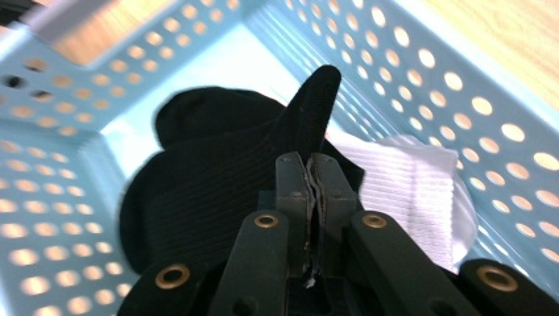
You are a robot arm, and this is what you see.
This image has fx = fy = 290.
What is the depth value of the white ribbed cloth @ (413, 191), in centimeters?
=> Its depth is about 14.8 centimeters.
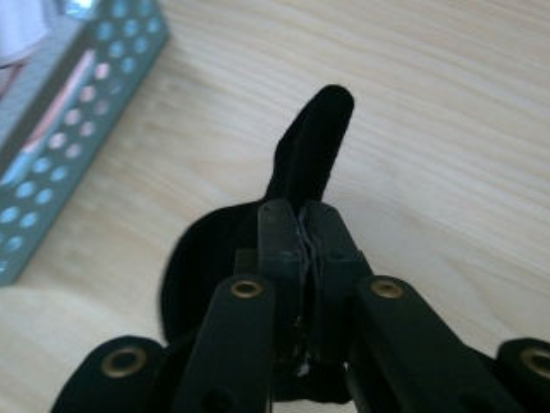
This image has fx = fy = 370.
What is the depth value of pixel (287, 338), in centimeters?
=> Its depth is about 8.1 centimeters.
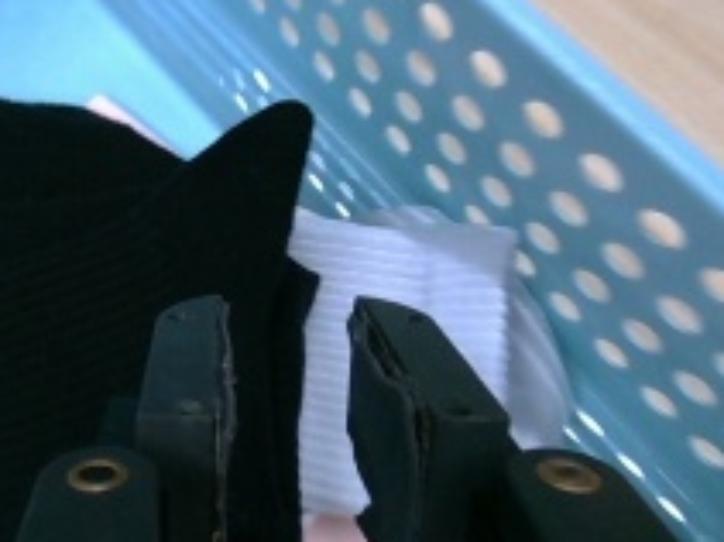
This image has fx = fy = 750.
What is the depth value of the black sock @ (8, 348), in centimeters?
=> Its depth is about 16.6 centimeters.
